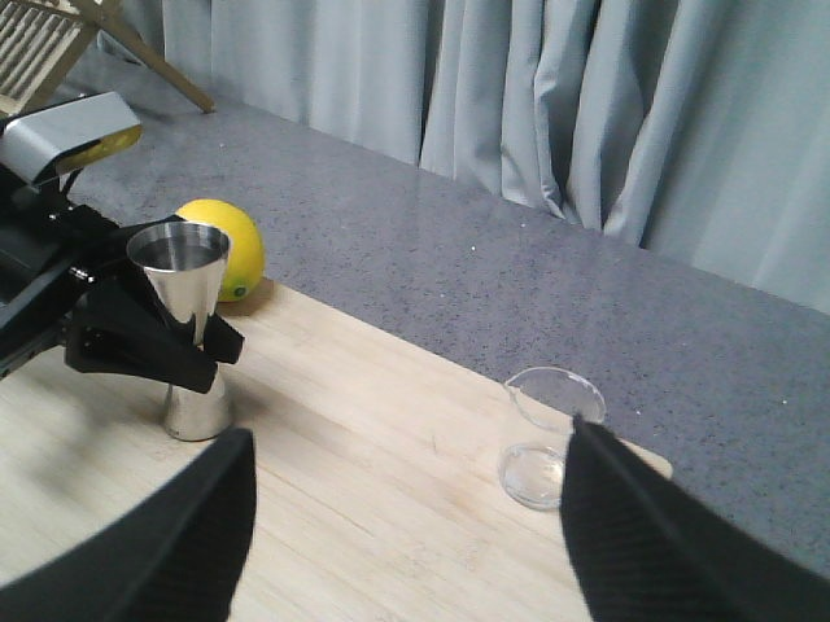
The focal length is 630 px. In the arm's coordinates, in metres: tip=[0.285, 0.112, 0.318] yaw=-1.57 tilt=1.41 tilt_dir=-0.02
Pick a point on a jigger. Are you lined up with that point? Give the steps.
Jigger: pixel (179, 255)
Where the gripper would land if lowered vertically: below the picture
Offset right in the picture ≈ -0.112 m
Offset up in the picture ≈ 0.202 m
Picture right, in the arm's axes = (cos(yaw), sin(yaw)) = (cos(-1.57), sin(-1.57)) = (0.001, -1.000)
Picture up, in the arm's axes = (-sin(yaw), cos(yaw)) = (1.000, 0.001)
Move = offset right × picture right + offset up × picture up = -0.112 × (0.001, -1.000) + 0.202 × (1.000, 0.001) = (0.202, 0.112) m
New position = tip + move = (0.285, 0.112) + (0.202, 0.112) = (0.487, 0.224) m
Distance to move = √(0.202² + 0.112²) = 0.231 m
Lined up (within 0.02 m)? 0.231 ≥ 0.02, so no
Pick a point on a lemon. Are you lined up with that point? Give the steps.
Lemon: pixel (247, 258)
Where the gripper would land if lowered vertically: below the picture
Offset right in the picture ≈ -0.108 m
Offset up in the picture ≈ 0.319 m
Picture right, in the arm's axes = (cos(yaw), sin(yaw)) = (cos(-1.57), sin(-1.57)) = (0.001, -1.000)
Picture up, in the arm's axes = (-sin(yaw), cos(yaw)) = (1.000, 0.001)
Move = offset right × picture right + offset up × picture up = -0.108 × (0.001, -1.000) + 0.319 × (1.000, 0.001) = (0.319, 0.108) m
New position = tip + move = (0.285, 0.112) + (0.319, 0.108) = (0.604, 0.220) m
Distance to move = √(0.319² + 0.108²) = 0.337 m
Lined up (within 0.02 m)? 0.337 ≥ 0.02, so no
